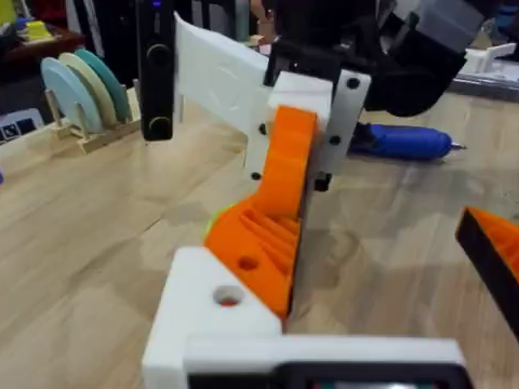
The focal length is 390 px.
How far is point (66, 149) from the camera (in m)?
0.574
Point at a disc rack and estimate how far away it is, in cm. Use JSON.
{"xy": [88, 92], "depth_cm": 53.2}
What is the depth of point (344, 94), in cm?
23.2
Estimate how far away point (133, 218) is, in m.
0.451
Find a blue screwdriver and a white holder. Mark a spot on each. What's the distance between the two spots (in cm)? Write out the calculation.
Blue screwdriver: pixel (401, 141), depth ~ 54.6 cm
White holder: pixel (94, 139), depth ~ 57.0 cm
Offset in the image plane ~ 43.7 cm
Depth offset = 57.0 - 54.6 = 2.4 cm
Total distance = sqrt(offset in the image plane**2 + depth offset**2) = sqrt(43.7**2 + 2.4**2) = 43.8 cm
